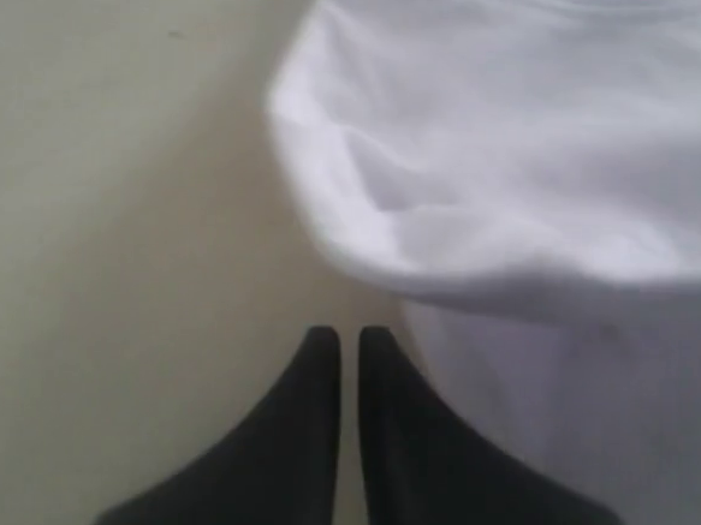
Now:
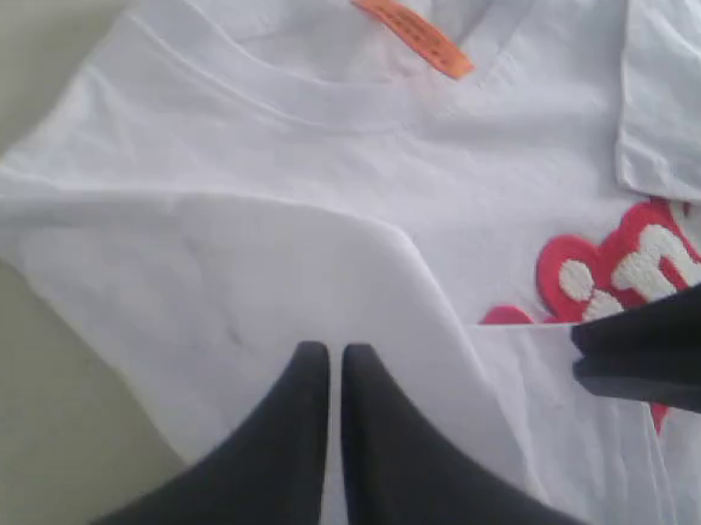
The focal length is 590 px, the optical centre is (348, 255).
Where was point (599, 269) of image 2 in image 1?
out of view
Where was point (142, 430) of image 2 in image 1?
hidden
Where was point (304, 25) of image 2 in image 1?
out of view
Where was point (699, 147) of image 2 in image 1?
out of view
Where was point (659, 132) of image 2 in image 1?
out of view
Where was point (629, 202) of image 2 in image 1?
out of view
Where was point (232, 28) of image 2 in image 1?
out of view
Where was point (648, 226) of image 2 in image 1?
out of view
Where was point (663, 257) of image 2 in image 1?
out of view
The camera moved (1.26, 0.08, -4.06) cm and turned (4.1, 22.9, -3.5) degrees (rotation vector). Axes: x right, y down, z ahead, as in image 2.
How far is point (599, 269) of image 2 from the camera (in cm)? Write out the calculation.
In image 1: out of view, so can't triangulate
Estimated depth ≈ 25.5 cm
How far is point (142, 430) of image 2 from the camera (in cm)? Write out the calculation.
In image 1: hidden, so can't triangulate
Estimated depth ≈ 17.7 cm
